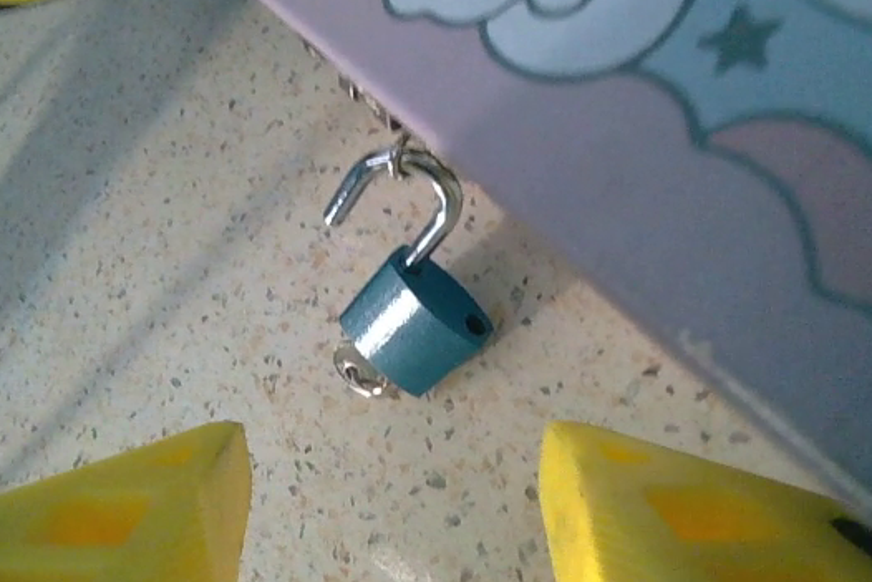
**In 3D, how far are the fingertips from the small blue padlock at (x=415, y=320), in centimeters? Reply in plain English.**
The small blue padlock at (x=415, y=320) lies roughly 3.4 cm from the fingertips.

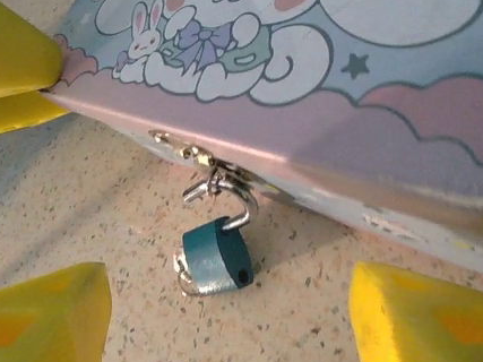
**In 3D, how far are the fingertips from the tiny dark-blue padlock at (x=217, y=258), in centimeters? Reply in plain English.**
The tiny dark-blue padlock at (x=217, y=258) lies roughly 5.6 cm from the fingertips.

